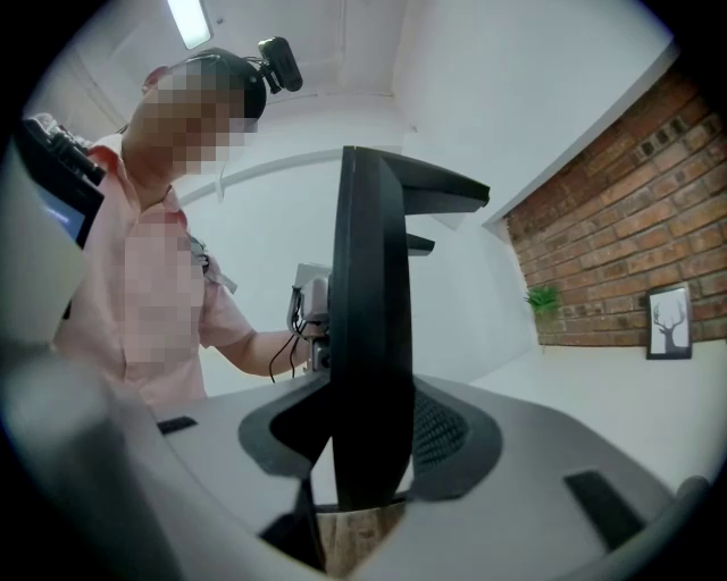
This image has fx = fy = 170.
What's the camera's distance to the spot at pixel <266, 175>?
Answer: 0.932 m or so.
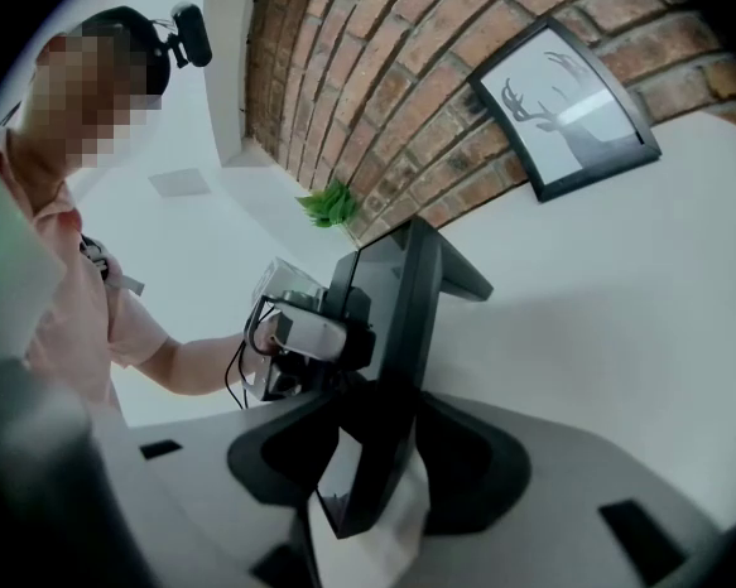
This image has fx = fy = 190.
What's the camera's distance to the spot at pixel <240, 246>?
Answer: 0.614 m or so.
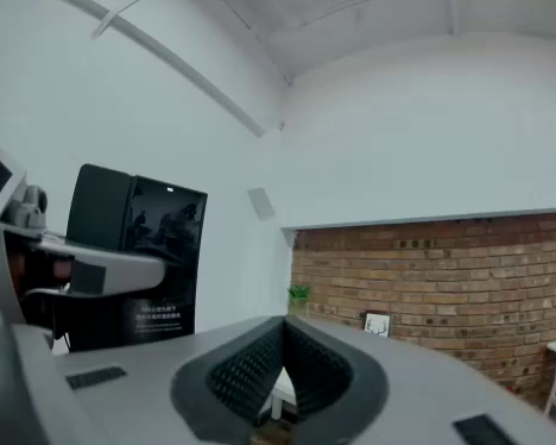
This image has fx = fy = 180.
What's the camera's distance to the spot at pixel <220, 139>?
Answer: 1.073 m or so.
